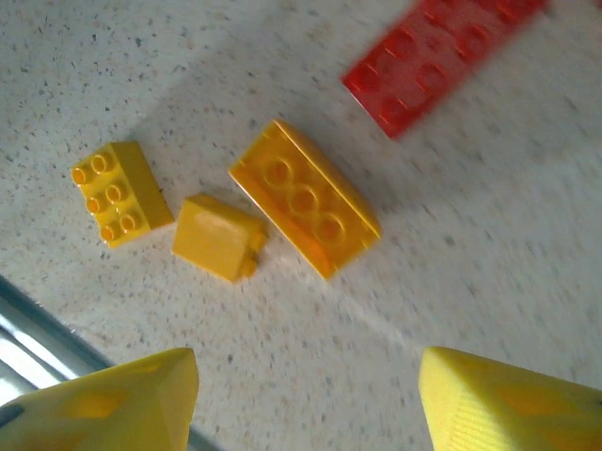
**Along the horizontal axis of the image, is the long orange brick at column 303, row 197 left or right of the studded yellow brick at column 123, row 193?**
Right

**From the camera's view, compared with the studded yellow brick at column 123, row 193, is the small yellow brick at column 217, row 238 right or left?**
Right

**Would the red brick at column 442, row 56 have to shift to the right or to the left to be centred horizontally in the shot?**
Left

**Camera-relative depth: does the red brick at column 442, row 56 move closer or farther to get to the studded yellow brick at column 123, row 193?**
Farther

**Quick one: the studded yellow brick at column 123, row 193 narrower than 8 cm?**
Yep

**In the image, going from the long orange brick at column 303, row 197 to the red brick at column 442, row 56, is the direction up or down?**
Up

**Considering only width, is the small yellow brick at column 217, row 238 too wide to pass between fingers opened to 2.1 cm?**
Yep

